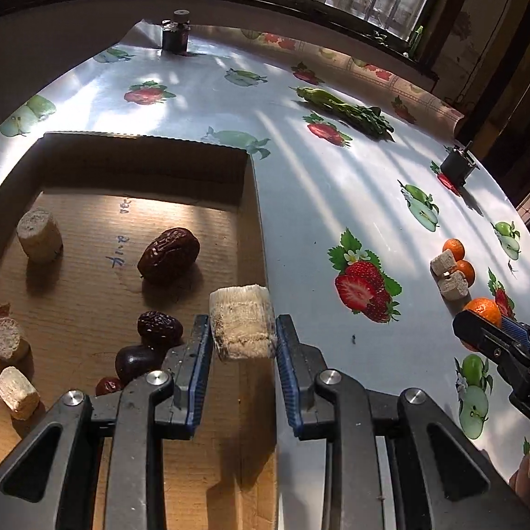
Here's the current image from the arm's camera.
If a line-scan sensor read this frame column by column starting from the right edge, which would it capture first, the dark red fruit at (107, 384) or the pale cut chunk at (241, 311)?
The pale cut chunk.
If you removed whichever of the dark red fruit at (107, 384) or the pale cut chunk at (241, 311) is further left in the image, which would remain?
The pale cut chunk.
Does moving the brown cardboard tray at (112, 192) to the image centre require decreasing its x-coordinate?
No.
